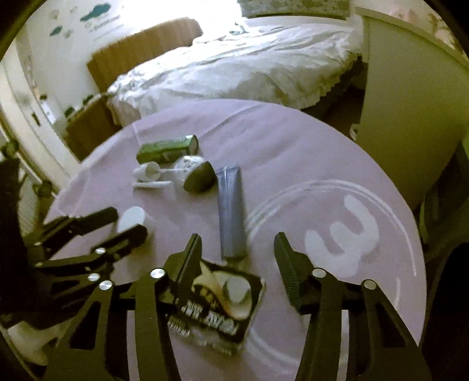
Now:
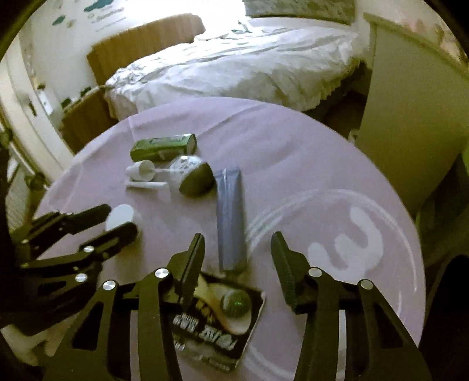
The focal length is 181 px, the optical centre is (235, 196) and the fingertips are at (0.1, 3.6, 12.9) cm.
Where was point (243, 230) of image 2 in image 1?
[242, 222]
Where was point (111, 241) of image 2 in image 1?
[121, 242]
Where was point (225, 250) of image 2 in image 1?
[226, 241]
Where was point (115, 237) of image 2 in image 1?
[126, 239]
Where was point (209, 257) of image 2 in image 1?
[212, 247]
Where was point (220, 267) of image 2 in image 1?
[222, 255]
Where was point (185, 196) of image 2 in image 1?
[189, 193]
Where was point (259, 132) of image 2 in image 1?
[258, 132]
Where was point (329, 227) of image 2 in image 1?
[324, 215]
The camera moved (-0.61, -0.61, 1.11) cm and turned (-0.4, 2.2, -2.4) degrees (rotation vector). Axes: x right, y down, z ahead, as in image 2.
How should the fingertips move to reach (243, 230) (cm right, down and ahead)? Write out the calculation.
Same point in image 1: (242, 222)
Lens distortion: small
Corrected for the turn = (242, 222) rotated by (0.4, -2.2, 2.4) degrees = (234, 221)
Disparity in x = 234 - 243 = -9 px, too small to triangulate
Estimated depth ≈ 13.2 cm
Right of the camera = (x - centre x) * depth / focal length = (243 - 235) * 13.2 / 181 = 0.6 cm
Down from the camera = (y - centre y) * depth / focal length = (230 - 196) * 13.2 / 181 = 2.5 cm
From the fingertips = (right, down, depth) - fingertips = (0.6, 2.5, 13.2) - (0.1, 3.6, 12.9) = (0.5, -1.1, 0.3) cm
Between the fingers? maybe
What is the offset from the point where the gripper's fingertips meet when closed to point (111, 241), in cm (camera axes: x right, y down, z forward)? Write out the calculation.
Same point in image 1: (121, 242)
Lens distortion: too large to triangulate
Estimated depth ≈ 11.1 cm
Right of the camera ≈ -9.5 cm
Down from the camera ≈ 3.4 cm
From the fingertips = (right, down, depth) - fingertips = (-9.5, 3.4, 11.1) - (0.1, 3.6, 12.9) = (-9.6, -0.2, -1.8) cm
Between the fingers? no
